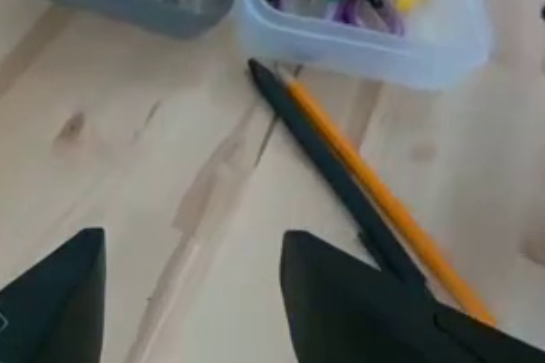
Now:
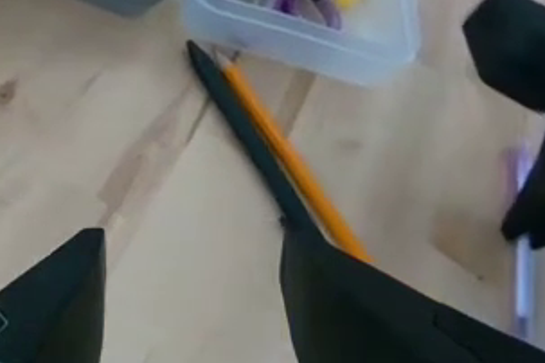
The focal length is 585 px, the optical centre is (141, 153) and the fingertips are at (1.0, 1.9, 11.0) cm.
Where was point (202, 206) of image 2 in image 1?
[278, 227]
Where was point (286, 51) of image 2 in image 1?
[350, 61]
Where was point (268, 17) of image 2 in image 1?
[329, 29]
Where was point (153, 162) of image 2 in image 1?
[225, 186]
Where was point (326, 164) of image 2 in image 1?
[401, 174]
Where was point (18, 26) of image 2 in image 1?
[82, 56]
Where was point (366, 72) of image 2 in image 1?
[434, 76]
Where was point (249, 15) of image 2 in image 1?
[309, 29]
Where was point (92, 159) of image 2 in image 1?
[164, 186]
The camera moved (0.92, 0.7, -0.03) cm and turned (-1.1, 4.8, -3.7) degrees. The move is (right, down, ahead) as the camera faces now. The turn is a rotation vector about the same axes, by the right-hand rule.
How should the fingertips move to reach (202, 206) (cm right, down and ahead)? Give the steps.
Same point in image 1: (278, 227)
Lens distortion: small
Corrected for the turn = (278, 227) rotated by (1.1, -4.8, 3.7) degrees = (222, 222)
Shift in x = 222 − 202 = 20 px
Pixels from centre = 222 − 141 = 81 px
Depth = (focal length × move right − pixels from centre × move ahead) ÷ shift = (585 × 0.92 − 81 × (-0.03)) ÷ 20 = (538.2 − (-2.43)) ÷ 20 = 540.63 ÷ 20 = 27.0 cm
Right of the camera = (x − centre x) × depth ÷ focal length = (202 − 141) × 27.0 ÷ 585 = 2.8 cm
Down from the camera = (y − centre y) × depth ÷ focal length = (206 − 153) × 27.0 ÷ 585 = 2.4 cm
From the fingertips = (right, down, depth) − fingertips = (2.8, 2.4, 27.0) − (1.0, 1.9, 11.0) = (1.8, 0.5, 16.0) cm
Between the fingers? no
